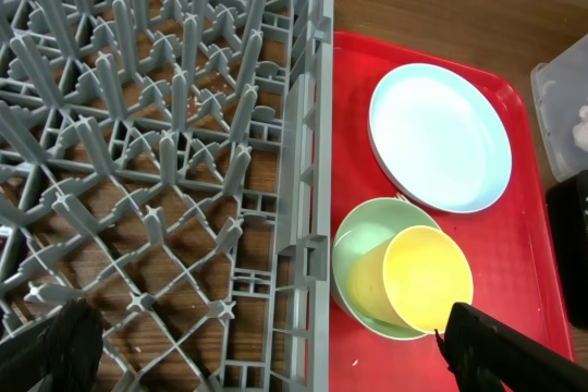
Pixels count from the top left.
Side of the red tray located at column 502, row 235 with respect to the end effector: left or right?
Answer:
Right.
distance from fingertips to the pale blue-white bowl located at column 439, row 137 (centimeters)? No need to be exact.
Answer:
Approx. 39 centimetres.
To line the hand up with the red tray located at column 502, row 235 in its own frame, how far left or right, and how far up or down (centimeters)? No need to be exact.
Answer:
26 centimetres right; 14 centimetres down.
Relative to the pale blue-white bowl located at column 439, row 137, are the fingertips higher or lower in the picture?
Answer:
Lower.
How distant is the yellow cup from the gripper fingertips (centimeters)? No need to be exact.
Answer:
Approx. 25 centimetres.
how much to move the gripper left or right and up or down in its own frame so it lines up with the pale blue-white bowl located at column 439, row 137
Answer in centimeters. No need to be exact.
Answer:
19 centimetres right; 5 centimetres down.
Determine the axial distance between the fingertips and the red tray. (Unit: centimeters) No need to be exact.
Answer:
Approx. 27 centimetres.
